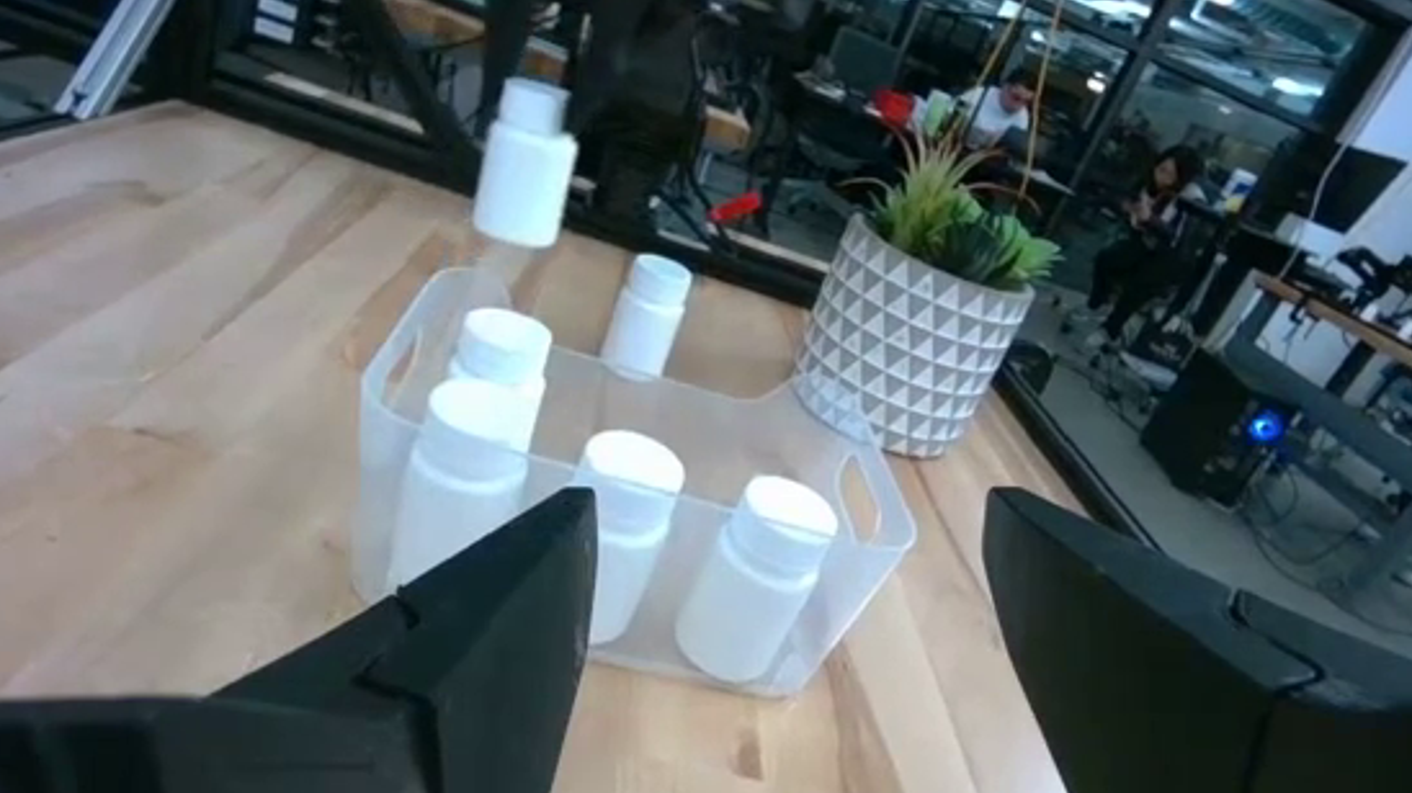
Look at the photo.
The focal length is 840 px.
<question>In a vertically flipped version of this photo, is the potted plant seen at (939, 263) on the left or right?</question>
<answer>right</answer>
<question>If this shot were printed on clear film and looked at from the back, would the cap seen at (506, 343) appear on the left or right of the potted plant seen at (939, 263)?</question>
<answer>right</answer>
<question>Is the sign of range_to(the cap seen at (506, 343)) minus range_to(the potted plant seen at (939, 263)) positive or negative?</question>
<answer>negative</answer>
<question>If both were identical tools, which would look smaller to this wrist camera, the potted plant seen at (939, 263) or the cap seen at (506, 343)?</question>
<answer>the potted plant</answer>
